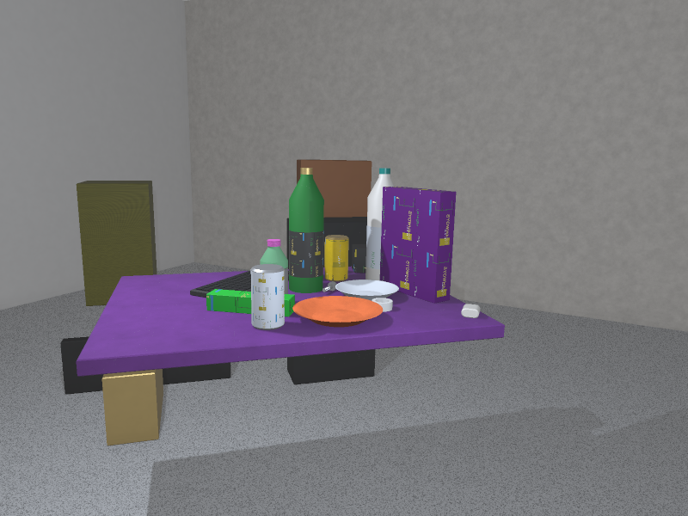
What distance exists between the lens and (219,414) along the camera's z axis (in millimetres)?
2261

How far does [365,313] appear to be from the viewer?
1128 millimetres

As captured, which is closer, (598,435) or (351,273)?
(351,273)

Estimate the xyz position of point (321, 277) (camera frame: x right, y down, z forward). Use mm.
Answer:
(-58, 49, 1327)

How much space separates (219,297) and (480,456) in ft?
4.390

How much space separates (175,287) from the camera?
1339mm

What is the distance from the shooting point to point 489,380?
2.654 m

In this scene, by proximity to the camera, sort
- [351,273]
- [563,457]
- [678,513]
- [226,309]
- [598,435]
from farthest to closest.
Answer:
[598,435] > [563,457] > [678,513] > [351,273] > [226,309]

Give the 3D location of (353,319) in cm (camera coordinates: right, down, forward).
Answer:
(1.9, 13.0, 109.6)

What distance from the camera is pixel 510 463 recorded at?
194.0 cm

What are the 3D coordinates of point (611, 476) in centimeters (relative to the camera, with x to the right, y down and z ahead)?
(96.4, 78.7, 187.3)

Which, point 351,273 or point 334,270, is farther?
point 351,273

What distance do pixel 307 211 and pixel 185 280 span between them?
1.344ft

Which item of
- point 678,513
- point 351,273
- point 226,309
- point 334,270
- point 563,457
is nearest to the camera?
point 226,309

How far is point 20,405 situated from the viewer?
230.2cm

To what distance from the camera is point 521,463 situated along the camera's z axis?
6.353ft

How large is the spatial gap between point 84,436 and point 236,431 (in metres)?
0.593

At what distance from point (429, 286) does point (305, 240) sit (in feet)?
1.059

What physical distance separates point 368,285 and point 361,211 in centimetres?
137.3

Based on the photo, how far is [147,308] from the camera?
115.9 centimetres

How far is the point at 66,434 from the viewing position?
2.074 metres

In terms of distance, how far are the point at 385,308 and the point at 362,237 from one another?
1356 mm

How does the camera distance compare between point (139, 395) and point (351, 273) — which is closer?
point (351, 273)
